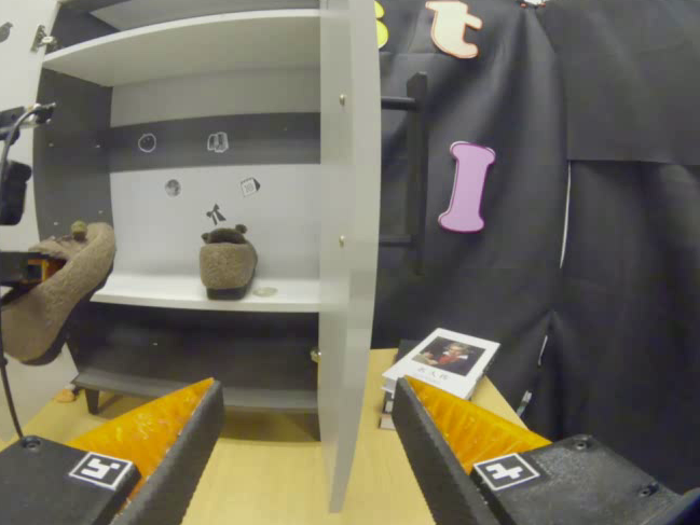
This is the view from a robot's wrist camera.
<question>Is distance camera to pixel [96, 87] smaller than 90 cm? (yes/no)</question>
<answer>yes</answer>
<question>Camera-to-pixel [251, 118] range? (Unit: centimetres)</question>
<answer>62.7</answer>
<question>How far back from the lens is pixel [252, 427]? (Unit: centimetres)</question>
<answer>55.9</answer>
<question>Pixel [356, 489] or pixel [565, 252], farther from camera?</question>
<answer>pixel [565, 252]</answer>
<question>closer one? pixel [371, 32] / pixel [270, 408]</question>
<answer>pixel [371, 32]</answer>
<question>I need the actual distance from pixel [251, 118] to pixel [371, 32], not the on-screen one. (Unit: centimetres)</question>
<answer>55.0</answer>
